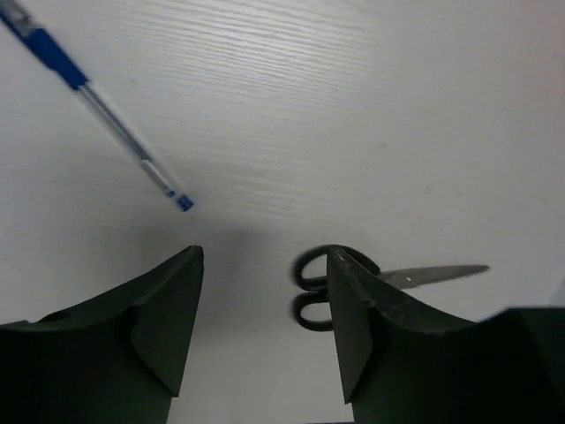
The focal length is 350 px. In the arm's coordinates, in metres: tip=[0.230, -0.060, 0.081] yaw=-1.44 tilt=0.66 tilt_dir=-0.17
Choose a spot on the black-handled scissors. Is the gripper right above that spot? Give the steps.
Black-handled scissors: pixel (410, 277)
Spot straight below the gripper: (242, 213)
Gap right in the picture ≈ 0.123 m
Gap up in the picture ≈ -0.055 m
Picture right, in the arm's axes = (cos(yaw), sin(yaw)) = (cos(-1.44), sin(-1.44)) = (0.130, -0.991)
Picture up, in the arm's axes = (-sin(yaw), cos(yaw)) = (0.991, 0.130)
Move = gap right × picture right + gap up × picture up = 0.123 × (0.130, -0.991) + (-0.055) × (0.991, 0.130) = (-0.039, -0.129) m
Goal = tip + move = (0.230, -0.060) + (-0.039, -0.129) = (0.191, -0.189) m
Distance to move = √((-0.039)² + (-0.129)²) = 0.135 m
Lined up (within 0.02 m)? 0.135 ≥ 0.02, so no
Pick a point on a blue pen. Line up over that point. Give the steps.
Blue pen: pixel (16, 18)
Spot straight below the gripper: (242, 213)
Gap right in the picture ≈ -0.109 m
Gap up in the picture ≈ 0.105 m
Picture right, in the arm's axes = (cos(yaw), sin(yaw)) = (cos(-1.44), sin(-1.44)) = (0.130, -0.991)
Picture up, in the arm's axes = (-sin(yaw), cos(yaw)) = (0.991, 0.130)
Move = gap right × picture right + gap up × picture up = -0.109 × (0.130, -0.991) + 0.105 × (0.991, 0.130) = (0.090, 0.122) m
Goal = tip + move = (0.230, -0.060) + (0.090, 0.122) = (0.320, 0.062) m
Distance to move = √(0.090² + 0.122²) = 0.152 m
Already lined up (within 0.02 m)? 0.152 ≥ 0.02, so no
